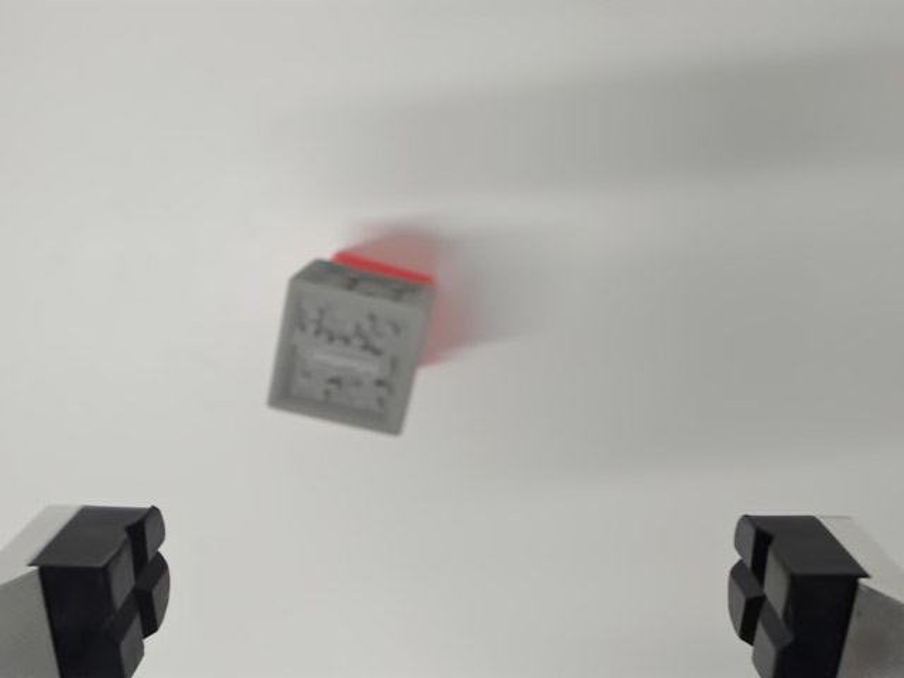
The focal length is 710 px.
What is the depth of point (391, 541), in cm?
41.4
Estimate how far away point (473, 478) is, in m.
0.404
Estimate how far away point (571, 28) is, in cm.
34.7
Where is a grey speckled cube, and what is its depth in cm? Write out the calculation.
Pixel: (353, 338)
Opposite edges: (282, 330), (420, 360)
Apparent size = sqrt((420 - 282)^2 + (360 - 330)^2) = 141 px
Real size: about 5.5 cm
Depth = focal length * real size / apparent size = 710 * 5.5 / 141 = 27.7 cm
